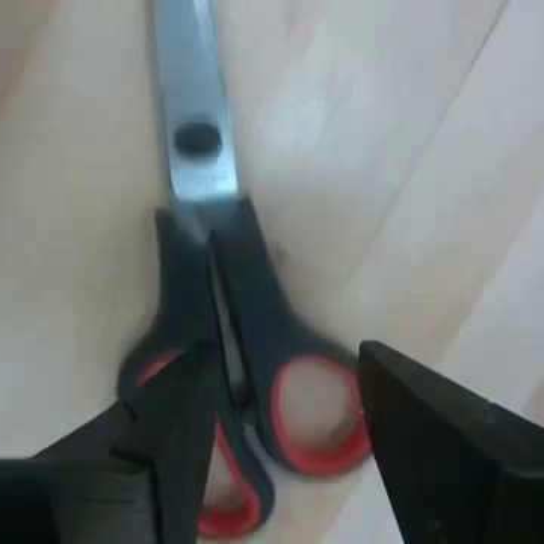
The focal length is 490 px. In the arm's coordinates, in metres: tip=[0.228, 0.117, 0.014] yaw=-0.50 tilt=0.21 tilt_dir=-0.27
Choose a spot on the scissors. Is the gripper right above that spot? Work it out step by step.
Scissors: at (213, 251)
Going straight down, the gripper lands at: (263, 314)
Error right in the image ≈ -0.013 m
Error up in the image ≈ 0.017 m
Image right, in the arm's axes = (cos(yaw), sin(yaw)) = (cos(-0.50), sin(-0.50)) = (0.878, -0.479)
Image up, in the arm's axes = (-sin(yaw), cos(yaw)) = (0.479, 0.878)
Move = error right × image right + error up × image up = -0.013 × (0.878, -0.479) + 0.017 × (0.479, 0.878) = (-0.003, 0.021) m
Target = tip + move = (0.228, 0.117) + (-0.003, 0.021) = (0.225, 0.138) m
Length of the move = √((-0.003)² + 0.021²) = 0.021 m
Lined up (within 0.02 m)? 0.021 ≥ 0.02, so no
